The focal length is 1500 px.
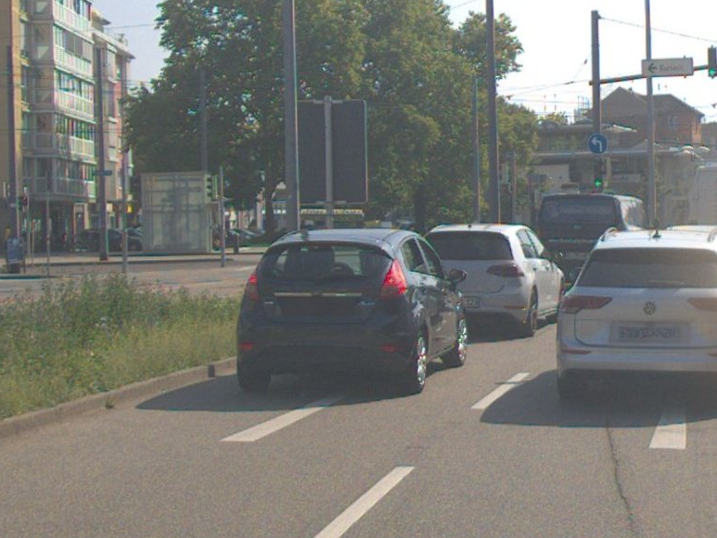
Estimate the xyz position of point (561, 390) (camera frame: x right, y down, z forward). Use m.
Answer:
(1.83, 1.06, 13.54)

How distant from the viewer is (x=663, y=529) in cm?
744

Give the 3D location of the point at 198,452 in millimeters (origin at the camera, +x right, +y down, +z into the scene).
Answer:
(-1049, 1164, 10325)

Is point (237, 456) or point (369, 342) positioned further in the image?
point (369, 342)

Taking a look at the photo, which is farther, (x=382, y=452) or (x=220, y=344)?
(x=220, y=344)

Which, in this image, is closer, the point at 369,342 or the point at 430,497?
the point at 430,497

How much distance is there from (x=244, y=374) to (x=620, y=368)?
137 inches

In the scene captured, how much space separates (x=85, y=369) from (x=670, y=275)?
514cm

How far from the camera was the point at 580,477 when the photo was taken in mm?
8879

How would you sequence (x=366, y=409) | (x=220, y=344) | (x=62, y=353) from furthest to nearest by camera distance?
1. (x=220, y=344)
2. (x=62, y=353)
3. (x=366, y=409)

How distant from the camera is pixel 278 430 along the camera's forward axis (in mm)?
11356

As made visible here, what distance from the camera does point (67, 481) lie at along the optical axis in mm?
9297

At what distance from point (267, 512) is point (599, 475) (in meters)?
2.14

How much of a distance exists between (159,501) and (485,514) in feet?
5.89

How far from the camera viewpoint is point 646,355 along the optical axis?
39.5ft

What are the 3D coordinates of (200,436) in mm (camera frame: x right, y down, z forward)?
(-1109, 1136, 11043)

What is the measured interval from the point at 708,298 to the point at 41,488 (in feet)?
18.2

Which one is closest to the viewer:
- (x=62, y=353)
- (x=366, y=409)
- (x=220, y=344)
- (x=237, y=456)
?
(x=237, y=456)

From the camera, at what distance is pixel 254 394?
1362 cm

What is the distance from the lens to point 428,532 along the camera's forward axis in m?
7.47

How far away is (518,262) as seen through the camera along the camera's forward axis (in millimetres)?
19503

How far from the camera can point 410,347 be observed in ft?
43.8

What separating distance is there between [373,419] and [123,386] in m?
2.72
